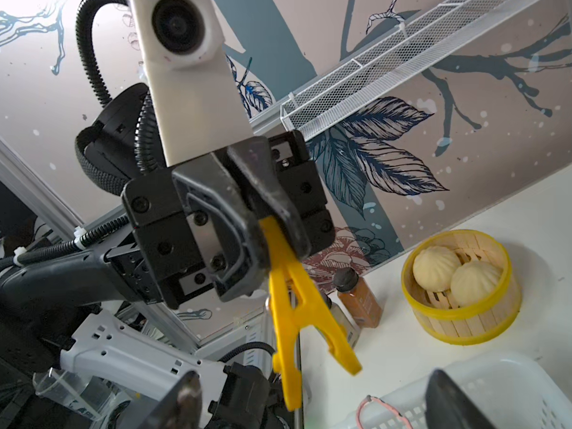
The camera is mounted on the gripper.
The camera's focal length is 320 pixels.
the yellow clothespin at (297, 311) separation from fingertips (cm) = 2.0
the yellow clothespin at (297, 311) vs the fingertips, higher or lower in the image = higher
